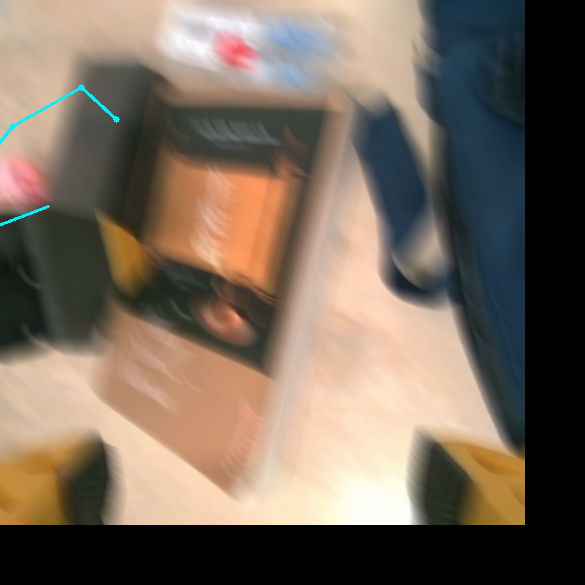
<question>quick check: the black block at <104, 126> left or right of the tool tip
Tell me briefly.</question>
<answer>Hmm, left.</answer>
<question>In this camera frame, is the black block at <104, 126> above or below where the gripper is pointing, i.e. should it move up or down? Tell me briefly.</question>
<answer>Should be up.</answer>
